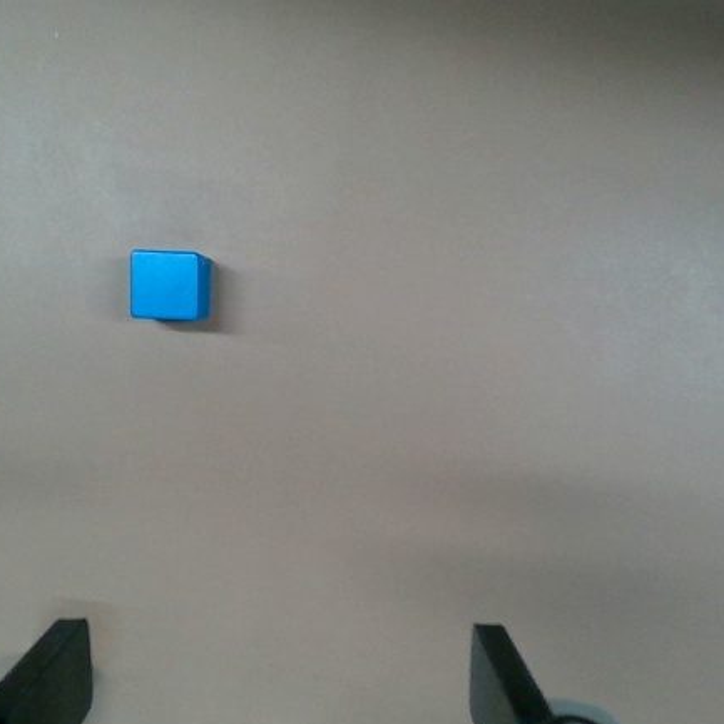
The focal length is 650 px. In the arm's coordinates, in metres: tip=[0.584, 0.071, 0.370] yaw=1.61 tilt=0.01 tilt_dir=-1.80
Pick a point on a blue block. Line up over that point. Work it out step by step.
Blue block: pixel (168, 285)
Going straight down, the gripper lands at: (319, 425)
Gap right in the image ≈ -0.109 m
Gap up in the image ≈ 0.111 m
Image right, in the arm's axes = (cos(yaw), sin(yaw)) = (cos(1.61), sin(1.61)) = (-0.039, 0.999)
Image up, in the arm's axes = (-sin(yaw), cos(yaw)) = (-0.999, -0.039)
Move = gap right · image right + gap up · image up = -0.109 · (-0.039, 0.999) + 0.111 · (-0.999, -0.039) = (-0.107, -0.113) m
New position = tip + move = (0.584, 0.071) + (-0.107, -0.113) = (0.477, -0.042) m
Distance to move = √((-0.107)² + (-0.113)²) = 0.156 m
Lined up to begin with (within 0.02 m)? 0.156 ≥ 0.02, so no
